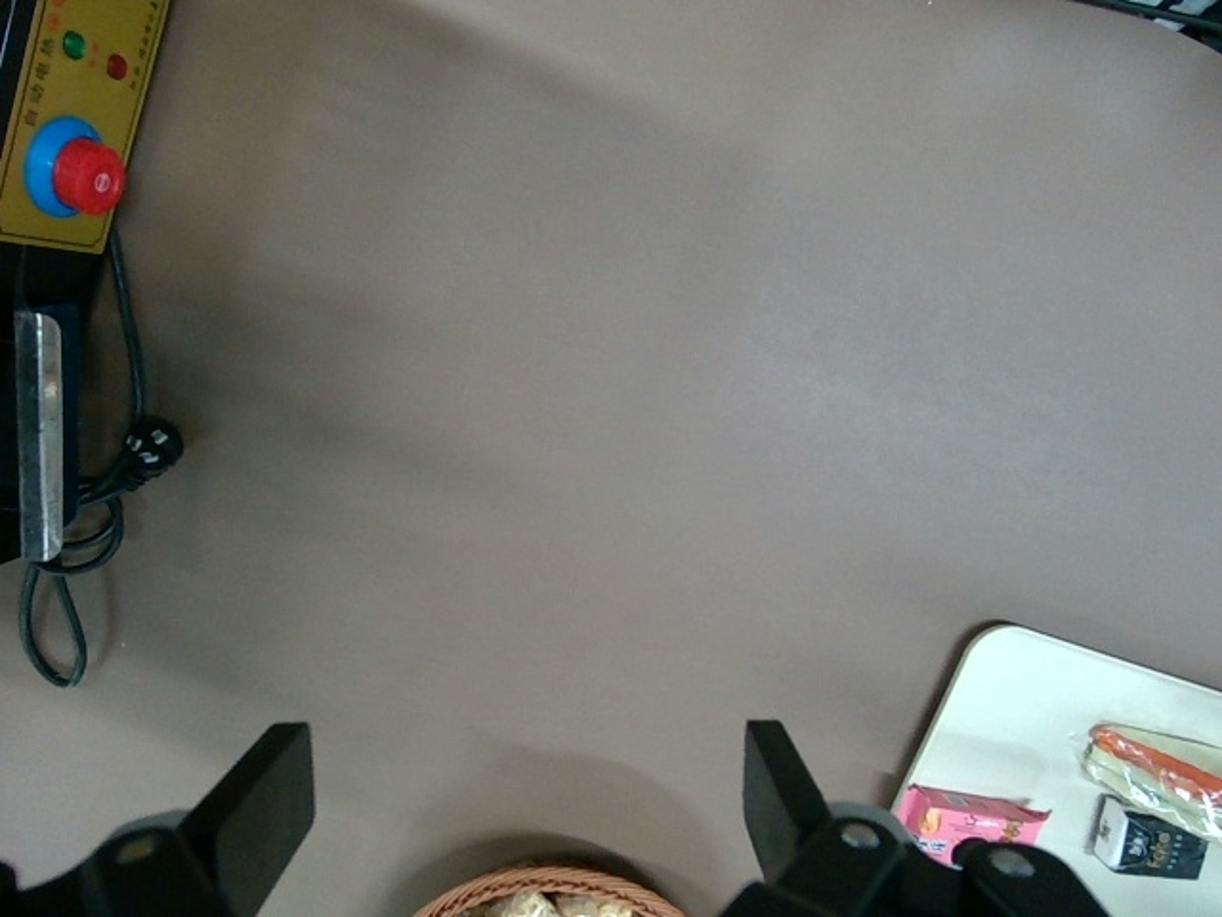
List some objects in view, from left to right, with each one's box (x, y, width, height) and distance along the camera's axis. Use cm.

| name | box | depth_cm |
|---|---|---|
| yellow control box | [0, 0, 170, 252] | 44.4 |
| brown wicker basket | [414, 865, 270, 52] | 53.9 |
| pink box | [897, 785, 153, 80] | 55.0 |
| white tray | [901, 625, 321, 292] | 55.3 |
| plastic wrapped snack | [1083, 724, 139, 117] | 51.7 |

